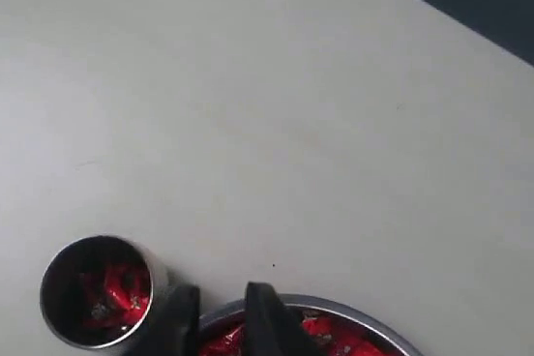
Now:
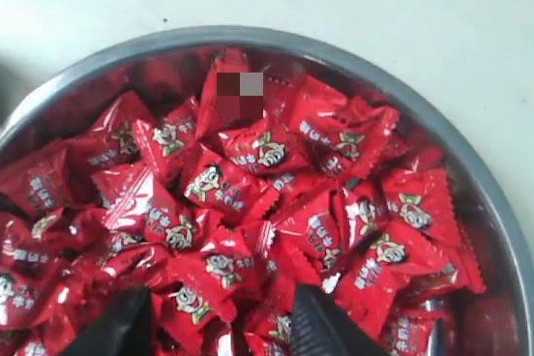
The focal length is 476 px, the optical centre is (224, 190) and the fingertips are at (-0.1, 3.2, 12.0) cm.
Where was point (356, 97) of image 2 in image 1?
out of view
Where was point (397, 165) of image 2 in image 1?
out of view
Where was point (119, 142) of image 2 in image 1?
[238, 350]
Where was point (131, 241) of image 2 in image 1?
out of view
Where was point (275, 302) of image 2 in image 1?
out of view
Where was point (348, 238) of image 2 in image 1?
out of view
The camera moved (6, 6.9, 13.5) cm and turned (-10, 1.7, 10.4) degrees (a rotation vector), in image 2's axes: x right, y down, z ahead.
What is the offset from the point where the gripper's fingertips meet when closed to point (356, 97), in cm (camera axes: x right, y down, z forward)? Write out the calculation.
In image 1: out of view, so can't triangulate
Depth ≈ 19.1 cm
Right of the camera = (x − centre x) × depth ÷ focal length = (356 − 224) × 19.1 ÷ 476 = 5.3 cm
Down from the camera = (y − centre y) × depth ÷ focal length = (97 − 190) × 19.1 ÷ 476 = -3.7 cm
From the fingertips = (right, down, depth) − fingertips = (5.3, -3.7, 19.1) − (-0.1, 3.2, 12.0) = (5.4, -6.9, 7.1) cm
Would closing now pinch that exact spot? no
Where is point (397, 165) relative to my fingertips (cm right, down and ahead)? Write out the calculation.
In image 1: out of view, so can't triangulate
Depth ≈ 20.5 cm
Right of the camera = (x − centre x) × depth ÷ focal length = (397 − 224) × 20.5 ÷ 476 = 7.5 cm
Down from the camera = (y − centre y) × depth ÷ focal length = (165 − 190) × 20.5 ÷ 476 = -1.1 cm
From the fingertips = (right, down, depth) − fingertips = (7.5, -1.1, 20.5) − (-0.1, 3.2, 12.0) = (7.6, -4.3, 8.5) cm
Would closing now pinch that exact spot? no
